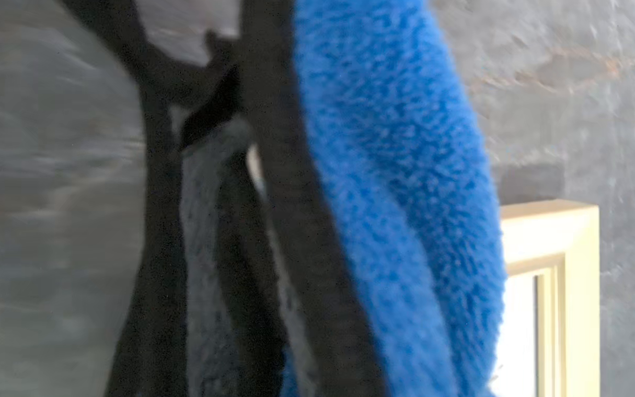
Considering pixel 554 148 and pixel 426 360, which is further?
pixel 554 148

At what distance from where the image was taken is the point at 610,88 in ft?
0.50

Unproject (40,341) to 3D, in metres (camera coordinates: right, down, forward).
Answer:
(-0.067, 0.032, 0.104)

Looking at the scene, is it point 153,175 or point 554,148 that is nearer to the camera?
point 153,175

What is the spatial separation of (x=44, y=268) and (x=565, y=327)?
172 millimetres

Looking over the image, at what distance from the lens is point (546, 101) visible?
0.14m

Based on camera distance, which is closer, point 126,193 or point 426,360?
point 426,360

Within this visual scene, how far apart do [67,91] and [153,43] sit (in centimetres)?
2.3

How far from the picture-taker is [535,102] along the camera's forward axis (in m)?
0.14

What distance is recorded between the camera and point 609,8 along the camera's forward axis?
5.76 inches

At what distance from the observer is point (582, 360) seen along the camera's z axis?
0.14m

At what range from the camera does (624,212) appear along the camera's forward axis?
16.5 cm

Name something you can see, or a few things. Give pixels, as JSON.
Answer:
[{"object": "cloth", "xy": [386, 115]}]

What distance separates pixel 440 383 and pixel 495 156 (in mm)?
106

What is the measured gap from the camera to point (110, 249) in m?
0.10

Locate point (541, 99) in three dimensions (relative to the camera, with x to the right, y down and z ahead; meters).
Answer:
(0.101, -0.041, 0.140)

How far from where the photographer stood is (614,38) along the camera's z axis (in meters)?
0.15

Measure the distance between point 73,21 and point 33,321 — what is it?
70mm
